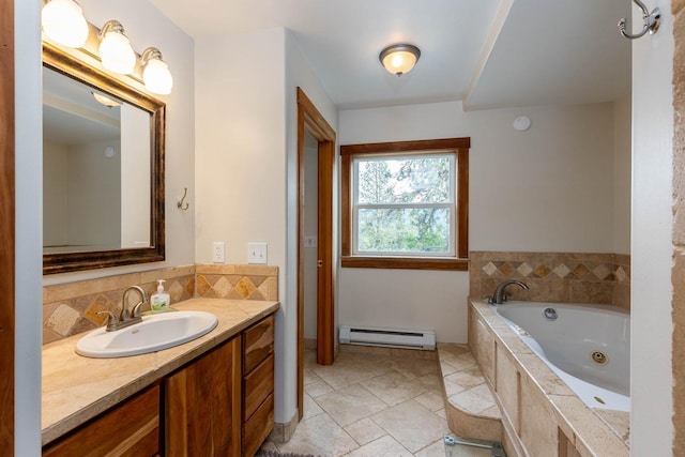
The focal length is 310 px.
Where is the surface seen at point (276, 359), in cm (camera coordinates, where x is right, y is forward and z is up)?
(-38, 177, -75)

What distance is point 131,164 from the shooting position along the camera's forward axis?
4.99 ft

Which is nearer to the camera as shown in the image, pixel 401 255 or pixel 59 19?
pixel 59 19

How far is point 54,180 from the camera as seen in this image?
1216mm

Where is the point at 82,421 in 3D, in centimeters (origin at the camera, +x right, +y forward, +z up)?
(-63, 75, -47)

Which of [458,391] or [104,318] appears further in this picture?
[458,391]

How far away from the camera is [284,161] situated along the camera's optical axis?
1.75 meters

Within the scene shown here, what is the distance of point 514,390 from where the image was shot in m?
1.60

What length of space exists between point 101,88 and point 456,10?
1.80m

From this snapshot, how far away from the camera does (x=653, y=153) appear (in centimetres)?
60

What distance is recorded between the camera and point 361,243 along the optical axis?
3.13 meters

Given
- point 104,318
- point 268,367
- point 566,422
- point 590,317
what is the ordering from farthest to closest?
1. point 590,317
2. point 268,367
3. point 104,318
4. point 566,422

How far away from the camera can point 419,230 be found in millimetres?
2996

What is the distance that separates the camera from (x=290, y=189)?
181cm

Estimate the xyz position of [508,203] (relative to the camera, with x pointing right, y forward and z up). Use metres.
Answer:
(1.49, 2.75, 0.22)

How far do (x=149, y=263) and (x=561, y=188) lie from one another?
314 cm

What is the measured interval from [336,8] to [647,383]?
1.91 meters

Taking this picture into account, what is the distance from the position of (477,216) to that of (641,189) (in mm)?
2253

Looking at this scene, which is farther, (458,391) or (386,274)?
(386,274)

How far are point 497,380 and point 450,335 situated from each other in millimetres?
942

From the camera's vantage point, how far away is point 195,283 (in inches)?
74.1

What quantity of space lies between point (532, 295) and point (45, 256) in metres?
3.21

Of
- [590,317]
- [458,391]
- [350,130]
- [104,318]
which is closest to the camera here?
[104,318]
